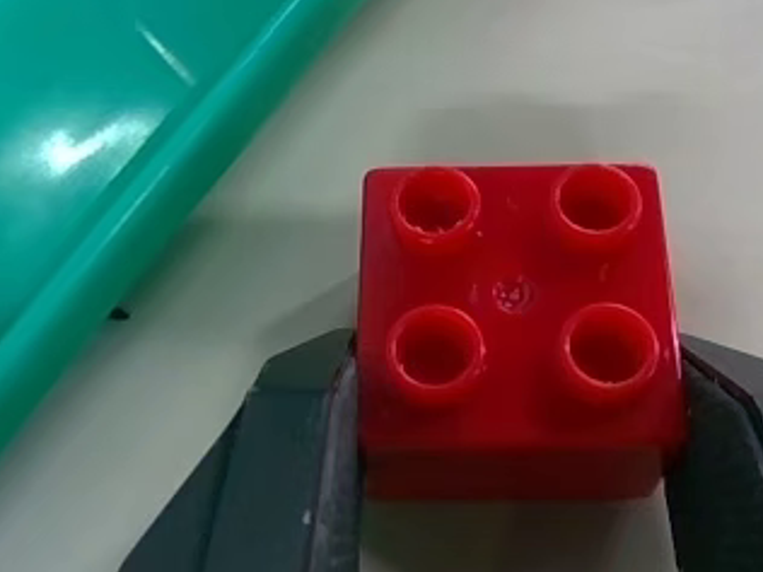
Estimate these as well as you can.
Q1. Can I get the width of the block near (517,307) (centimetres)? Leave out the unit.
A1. 2.9

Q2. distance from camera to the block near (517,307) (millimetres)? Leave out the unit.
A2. 88

